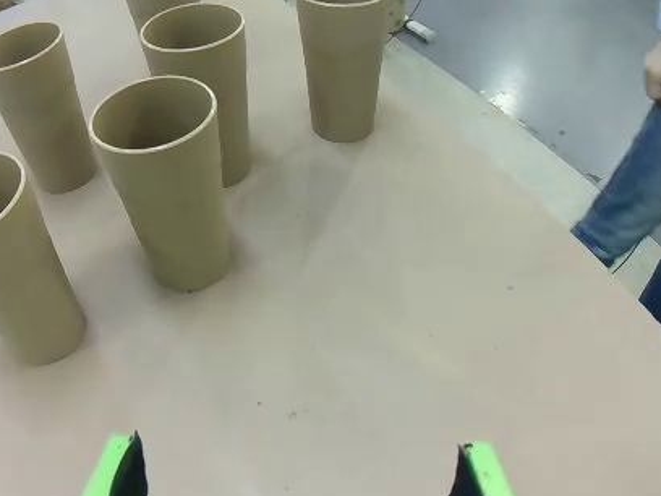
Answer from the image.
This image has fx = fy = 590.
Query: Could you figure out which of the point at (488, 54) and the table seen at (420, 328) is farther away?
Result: point at (488, 54)
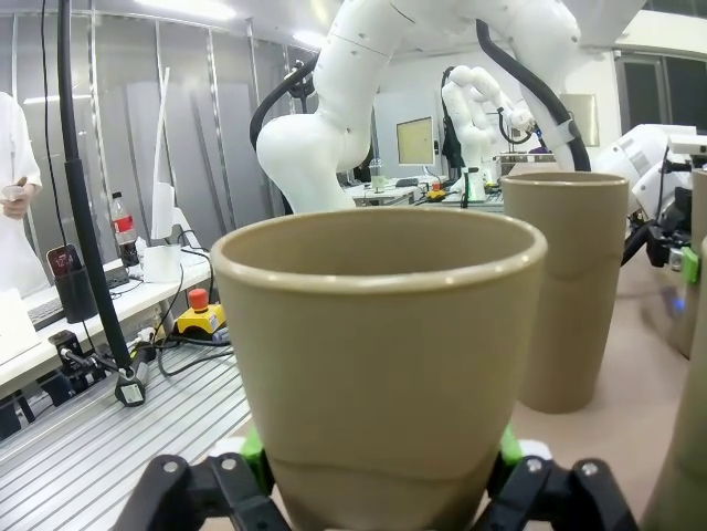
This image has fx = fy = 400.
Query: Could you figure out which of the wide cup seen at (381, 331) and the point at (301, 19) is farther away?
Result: point at (301, 19)
